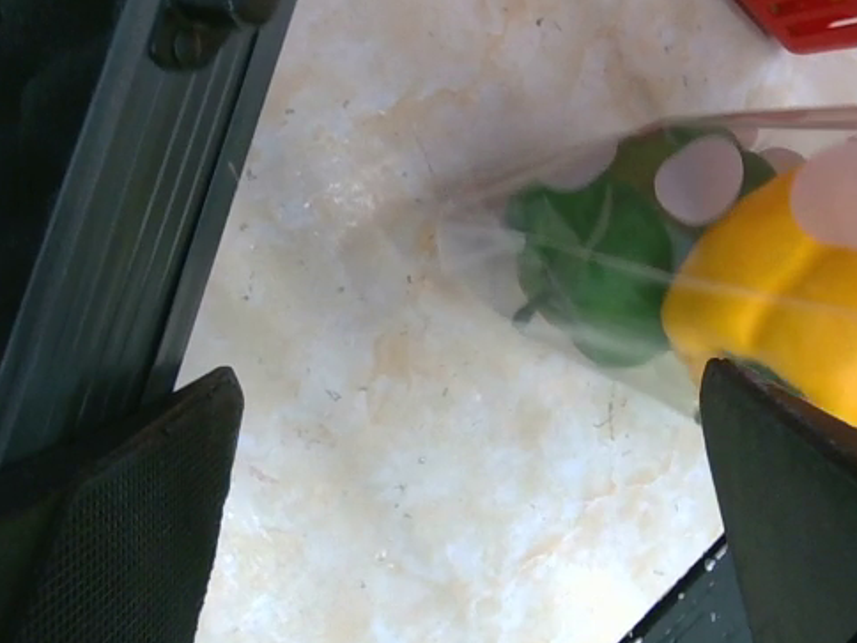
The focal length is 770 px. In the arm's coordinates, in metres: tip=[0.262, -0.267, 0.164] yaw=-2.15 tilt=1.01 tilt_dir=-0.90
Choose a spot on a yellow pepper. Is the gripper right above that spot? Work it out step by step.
Yellow pepper: at (751, 293)
Going straight down, the gripper lands at: (291, 354)
Gap right in the picture ≈ 0.083 m
Gap up in the picture ≈ 0.019 m
Picture right, in the arm's axes = (cos(yaw), sin(yaw)) = (cos(-2.15), sin(-2.15)) = (-0.547, -0.837)
Picture up, in the arm's axes = (-sin(yaw), cos(yaw)) = (0.837, -0.547)
Move = gap right × picture right + gap up × picture up = 0.083 × (-0.547, -0.837) + 0.019 × (0.837, -0.547) = (-0.029, -0.080) m
Goal = tip + move = (0.262, -0.267) + (-0.029, -0.080) = (0.233, -0.347) m
Distance to move = √((-0.029)² + (-0.080)²) = 0.085 m
Lined up (within 0.02 m)? 0.085 ≥ 0.02, so no
